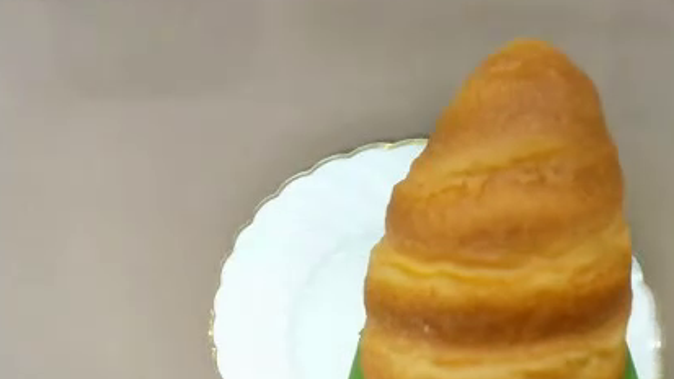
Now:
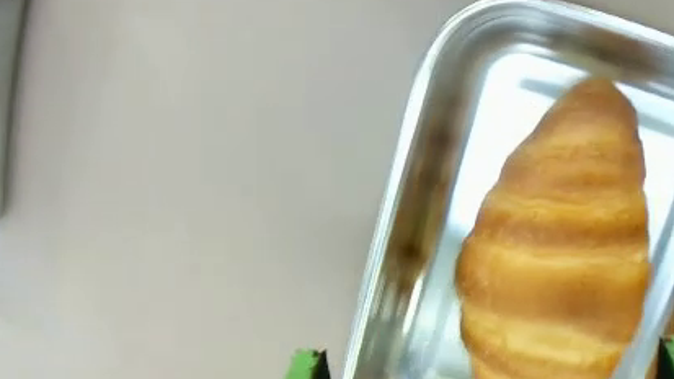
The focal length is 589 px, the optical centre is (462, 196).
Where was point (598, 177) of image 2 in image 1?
moved
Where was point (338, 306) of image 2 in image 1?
out of view
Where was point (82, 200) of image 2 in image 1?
out of view
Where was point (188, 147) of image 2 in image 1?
out of view
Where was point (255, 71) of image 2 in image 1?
out of view
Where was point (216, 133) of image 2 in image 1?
out of view
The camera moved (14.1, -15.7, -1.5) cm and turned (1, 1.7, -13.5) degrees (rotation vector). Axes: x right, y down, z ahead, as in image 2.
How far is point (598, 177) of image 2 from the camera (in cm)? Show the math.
Match in image 1: it moved, so can't triangulate
Depth ≈ 18.9 cm
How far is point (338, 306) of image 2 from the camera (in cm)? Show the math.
Match in image 1: out of view, so can't triangulate
Depth ≈ 24.8 cm
